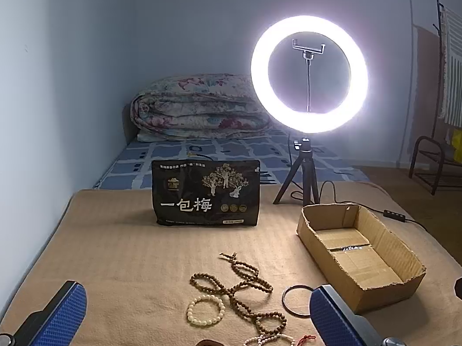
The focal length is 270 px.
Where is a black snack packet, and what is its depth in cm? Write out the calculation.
Pixel: (202, 192)
Edges: (152, 192), (259, 192)
Span in the image = 259 - 152 = 107 px
Physical span ≈ 23.4 cm
Distance from the camera = focal length * physical span / span in the image = 270 * 23.4 / 107 = 59.0 cm
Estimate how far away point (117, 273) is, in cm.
47.0
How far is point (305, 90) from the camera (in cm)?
50.6
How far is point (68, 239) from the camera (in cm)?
55.6
